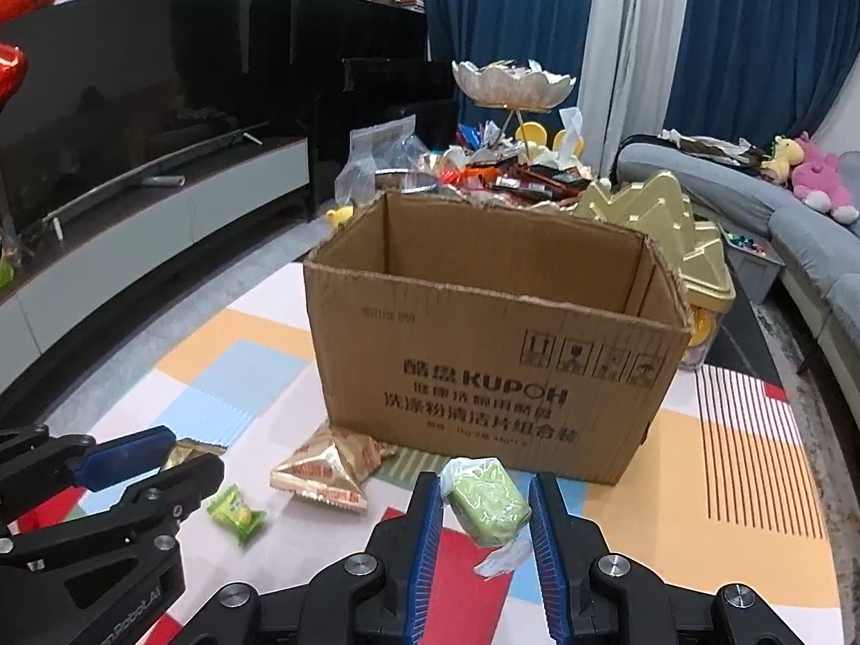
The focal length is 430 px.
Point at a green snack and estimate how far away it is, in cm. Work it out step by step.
Position in the image: (492, 513)
Edges: (456, 517), (512, 481)
Size in the image = √((512 − 456)² + (517 − 481)²) = 67 px
Physical size ≈ 1.9 cm
Distance from the camera = focal length × physical size ÷ size in the image = 430 × 1.9 ÷ 67 = 12.2 cm
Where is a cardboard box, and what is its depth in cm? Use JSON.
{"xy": [522, 338], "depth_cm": 23.6}
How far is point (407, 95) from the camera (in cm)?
186.1
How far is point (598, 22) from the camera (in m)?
1.816
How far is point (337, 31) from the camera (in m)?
1.494
